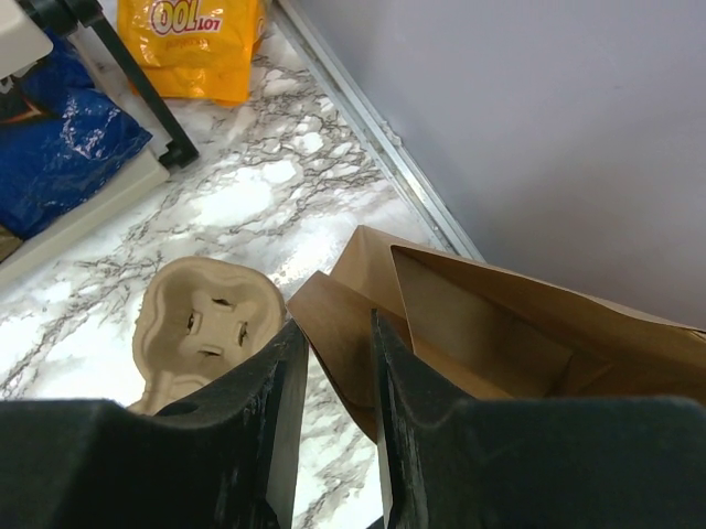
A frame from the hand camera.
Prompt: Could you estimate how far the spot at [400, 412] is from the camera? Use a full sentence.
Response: The camera is separated from the spot at [400, 412] by 6.8 cm.

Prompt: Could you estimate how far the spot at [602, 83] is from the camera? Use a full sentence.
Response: The camera is separated from the spot at [602, 83] by 24.1 cm.

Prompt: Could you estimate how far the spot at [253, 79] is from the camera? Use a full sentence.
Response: The camera is separated from the spot at [253, 79] by 44.2 cm.

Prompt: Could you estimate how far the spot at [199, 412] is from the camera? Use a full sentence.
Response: The camera is separated from the spot at [199, 412] by 6.9 cm.

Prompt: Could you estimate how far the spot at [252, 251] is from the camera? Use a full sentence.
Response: The camera is separated from the spot at [252, 251] by 42.3 cm.

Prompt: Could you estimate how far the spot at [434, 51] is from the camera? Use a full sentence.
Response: The camera is separated from the spot at [434, 51] by 35.0 cm.

